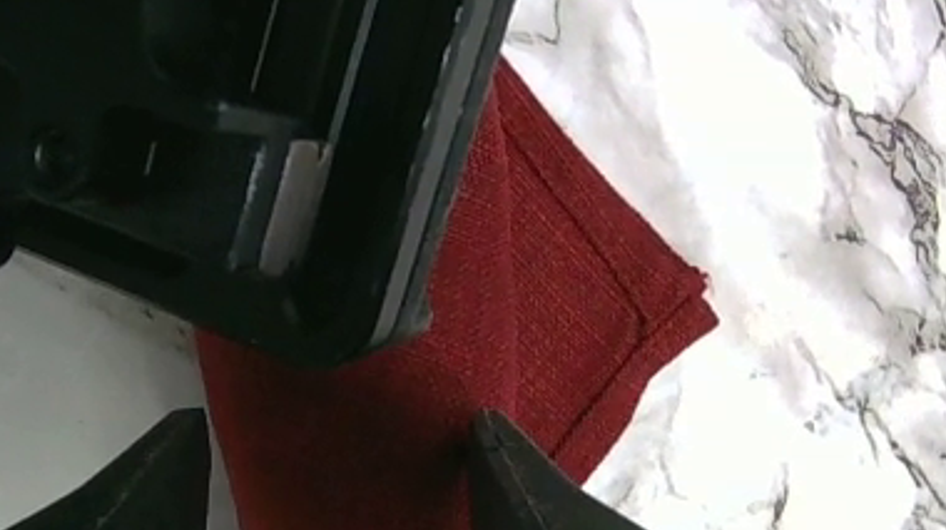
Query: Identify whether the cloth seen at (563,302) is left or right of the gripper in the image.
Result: Right.
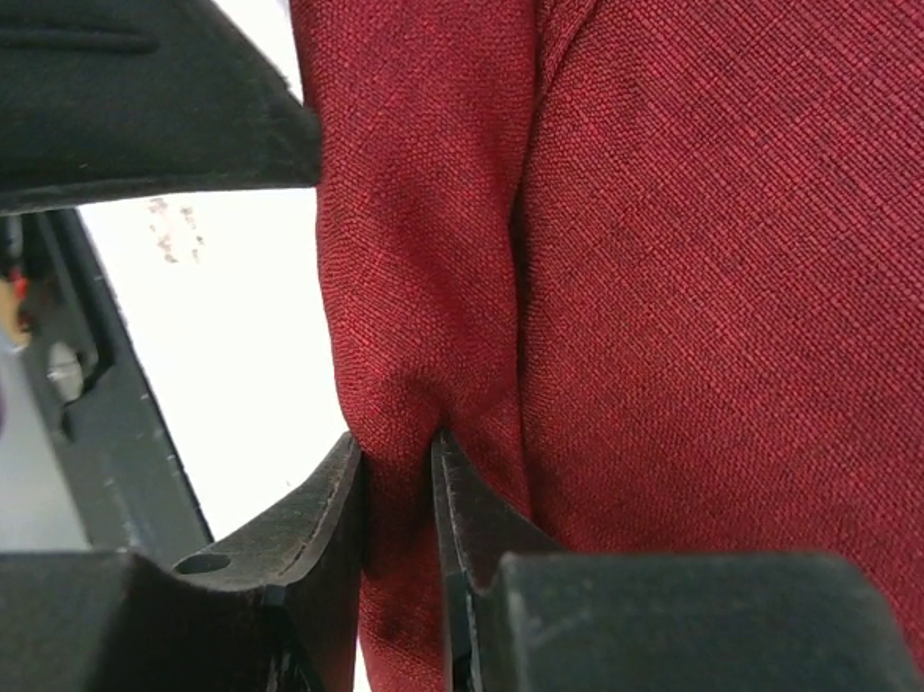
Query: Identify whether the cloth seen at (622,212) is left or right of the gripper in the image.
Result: Right.
